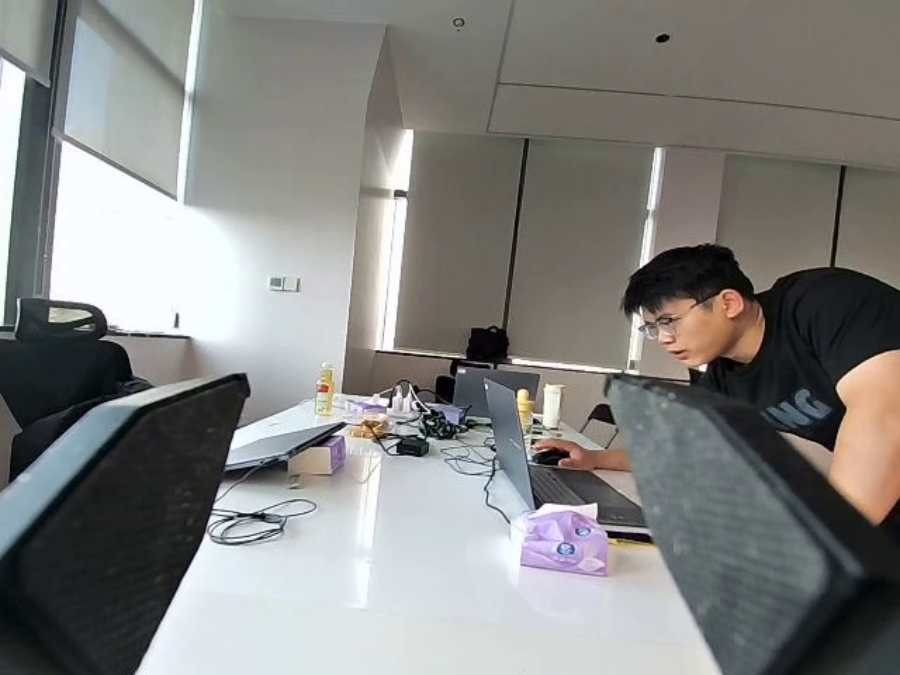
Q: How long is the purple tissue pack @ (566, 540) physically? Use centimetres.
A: Approximately 12.6 cm
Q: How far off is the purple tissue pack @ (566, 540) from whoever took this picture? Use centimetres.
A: Approximately 58.6 cm
